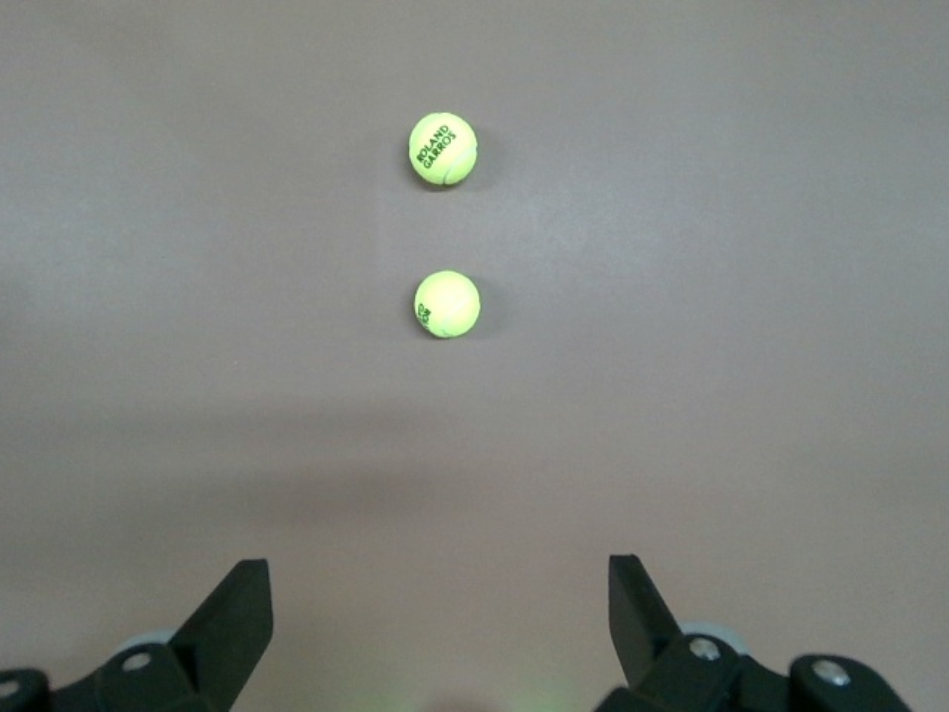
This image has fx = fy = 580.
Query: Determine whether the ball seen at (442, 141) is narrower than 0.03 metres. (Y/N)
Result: N
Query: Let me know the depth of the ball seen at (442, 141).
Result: That's 54.9 centimetres.
